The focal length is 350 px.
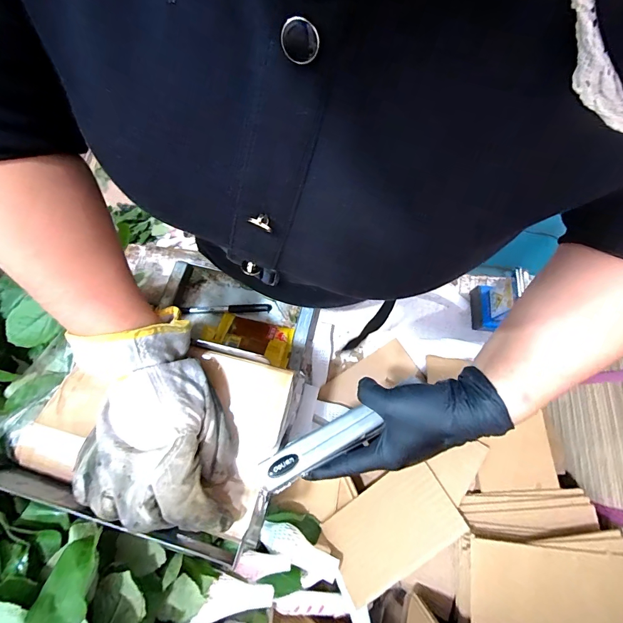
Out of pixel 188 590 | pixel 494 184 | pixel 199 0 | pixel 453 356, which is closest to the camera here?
pixel 199 0

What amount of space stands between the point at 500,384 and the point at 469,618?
226 millimetres

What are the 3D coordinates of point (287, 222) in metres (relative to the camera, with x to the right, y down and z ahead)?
(-0.013, -0.048, 0.181)

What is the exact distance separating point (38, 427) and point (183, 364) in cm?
14.8

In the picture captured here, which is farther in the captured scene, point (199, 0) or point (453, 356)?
point (453, 356)

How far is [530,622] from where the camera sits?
0.323 m

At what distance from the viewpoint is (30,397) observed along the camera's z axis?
332 mm

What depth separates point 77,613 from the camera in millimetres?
258

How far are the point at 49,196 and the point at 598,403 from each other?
0.538 metres

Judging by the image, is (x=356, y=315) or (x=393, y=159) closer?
(x=393, y=159)

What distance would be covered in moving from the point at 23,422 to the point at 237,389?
0.194m

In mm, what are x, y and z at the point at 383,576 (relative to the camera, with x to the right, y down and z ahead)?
(70, 255, 364)

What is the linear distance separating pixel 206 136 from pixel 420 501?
1.271 feet

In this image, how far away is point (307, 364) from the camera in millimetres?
497

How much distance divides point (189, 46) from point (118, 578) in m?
0.360

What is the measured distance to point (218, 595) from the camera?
0.309 m

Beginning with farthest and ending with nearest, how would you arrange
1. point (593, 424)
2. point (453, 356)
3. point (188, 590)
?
point (453, 356), point (593, 424), point (188, 590)

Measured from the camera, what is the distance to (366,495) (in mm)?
403

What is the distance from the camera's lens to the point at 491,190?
158 millimetres

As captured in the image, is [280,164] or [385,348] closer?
[280,164]

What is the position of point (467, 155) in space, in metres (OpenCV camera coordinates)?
(0.070, -0.070, 0.149)

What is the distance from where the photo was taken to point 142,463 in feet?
0.868

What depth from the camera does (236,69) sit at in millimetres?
135
